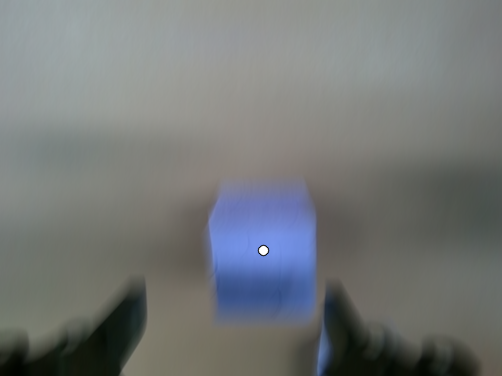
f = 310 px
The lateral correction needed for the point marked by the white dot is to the right.
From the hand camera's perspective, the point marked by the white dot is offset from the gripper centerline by 3 centimeters up.
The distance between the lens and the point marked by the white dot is 16 centimeters.
